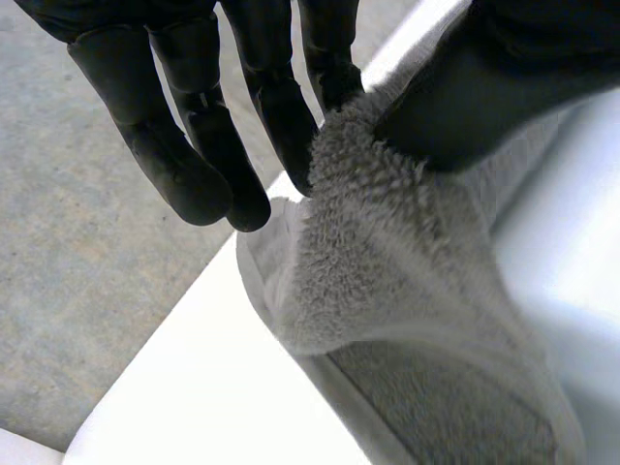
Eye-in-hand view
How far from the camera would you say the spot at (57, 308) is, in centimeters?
Around 54.0 cm.

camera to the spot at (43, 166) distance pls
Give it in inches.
Maybe 20.3 in.

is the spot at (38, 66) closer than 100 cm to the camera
yes

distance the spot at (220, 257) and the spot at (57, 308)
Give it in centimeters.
Somewhere around 23.9 cm.

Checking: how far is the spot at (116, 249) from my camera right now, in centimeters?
I'd estimate 56.5 cm.

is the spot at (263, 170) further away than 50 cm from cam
yes

